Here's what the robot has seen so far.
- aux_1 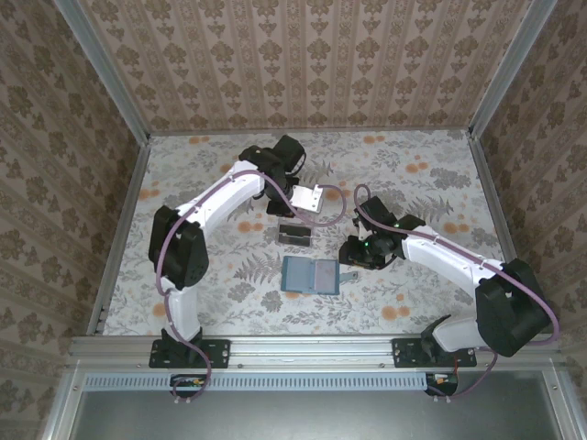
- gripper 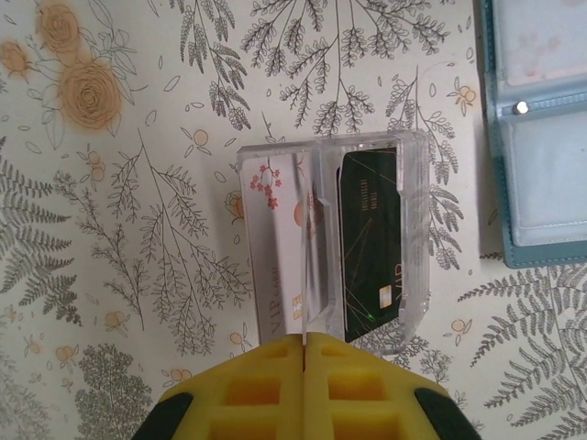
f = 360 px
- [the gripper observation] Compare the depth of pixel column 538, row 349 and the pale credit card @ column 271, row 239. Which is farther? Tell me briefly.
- I think pixel column 538, row 349.
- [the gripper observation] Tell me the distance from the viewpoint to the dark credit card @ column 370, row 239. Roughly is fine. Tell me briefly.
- It's roughly 17 cm from the lens.
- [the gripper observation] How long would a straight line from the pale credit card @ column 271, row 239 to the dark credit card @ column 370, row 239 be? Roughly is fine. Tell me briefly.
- Somewhere around 5 cm.
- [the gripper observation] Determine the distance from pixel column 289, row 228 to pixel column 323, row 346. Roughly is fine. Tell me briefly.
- That's roughly 8 cm.
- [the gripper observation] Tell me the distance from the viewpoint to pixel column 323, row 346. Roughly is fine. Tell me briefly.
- Somewhere near 8 cm.
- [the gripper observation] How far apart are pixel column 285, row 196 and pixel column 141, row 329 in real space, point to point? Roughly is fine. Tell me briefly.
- Best guess: 17 cm.
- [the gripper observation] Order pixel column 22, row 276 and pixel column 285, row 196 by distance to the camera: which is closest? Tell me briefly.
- That would be pixel column 285, row 196.
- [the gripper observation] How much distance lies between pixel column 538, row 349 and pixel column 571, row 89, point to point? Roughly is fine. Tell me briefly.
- About 14 cm.
